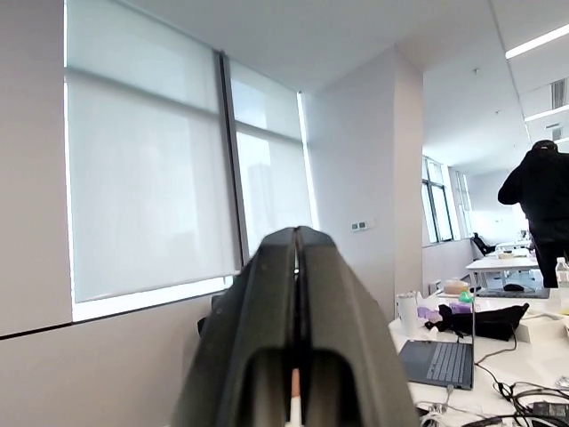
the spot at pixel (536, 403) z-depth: 23.1 in.
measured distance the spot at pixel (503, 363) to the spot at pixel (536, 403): 11.6 in.
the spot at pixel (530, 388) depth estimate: 26.6 in.
